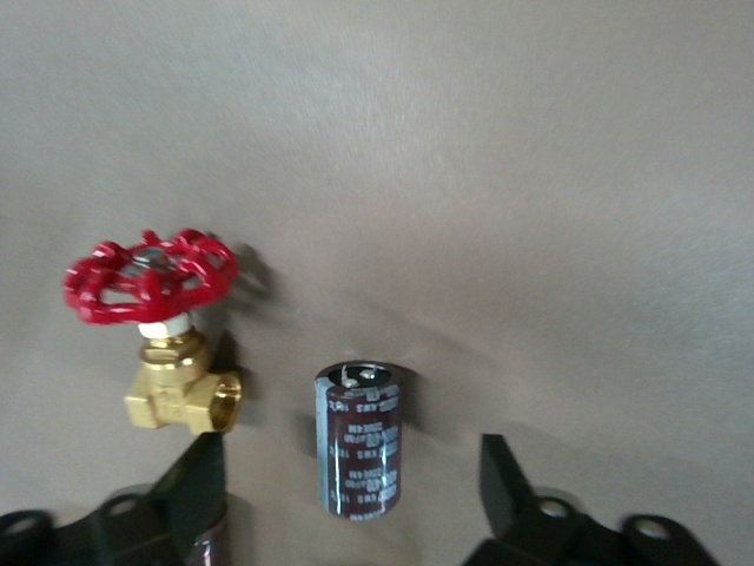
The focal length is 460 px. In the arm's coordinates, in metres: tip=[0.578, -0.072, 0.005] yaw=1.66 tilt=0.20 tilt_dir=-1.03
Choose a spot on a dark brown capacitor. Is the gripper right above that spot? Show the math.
Dark brown capacitor: pixel (362, 439)
Going straight down, the gripper lands at: (352, 460)
Offset right in the image ≈ 0.007 m
Offset up in the image ≈ 0.016 m
Image right, in the arm's axes = (cos(yaw), sin(yaw)) = (cos(1.66), sin(1.66)) = (-0.089, 0.996)
Image up, in the arm's axes = (-sin(yaw), cos(yaw)) = (-0.996, -0.089)
Move = offset right × image right + offset up × image up = 0.007 × (-0.089, 0.996) + 0.016 × (-0.996, -0.089) = (-0.017, 0.006) m
New position = tip + move = (0.578, -0.072) + (-0.017, 0.006) = (0.561, -0.066) m
Distance to move = √((-0.017)² + 0.006²) = 0.018 m
Lined up (within 0.02 m)? 0.018 < 0.02, so yes
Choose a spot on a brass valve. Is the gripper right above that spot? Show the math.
Brass valve: pixel (159, 318)
Going straight down, the gripper lands at: (352, 460)
Offset right in the image ≈ -0.048 m
Offset up in the image ≈ 0.060 m
Image right, in the arm's axes = (cos(yaw), sin(yaw)) = (cos(1.66), sin(1.66)) = (-0.089, 0.996)
Image up, in the arm's axes = (-sin(yaw), cos(yaw)) = (-0.996, -0.089)
Move = offset right × image right + offset up × image up = -0.048 × (-0.089, 0.996) + 0.060 × (-0.996, -0.089) = (-0.055, -0.053) m
New position = tip + move = (0.578, -0.072) + (-0.055, -0.053) = (0.523, -0.125) m
Distance to move = √((-0.055)² + (-0.053)²) = 0.076 m
Lined up (within 0.02 m)? 0.076 ≥ 0.02, so no
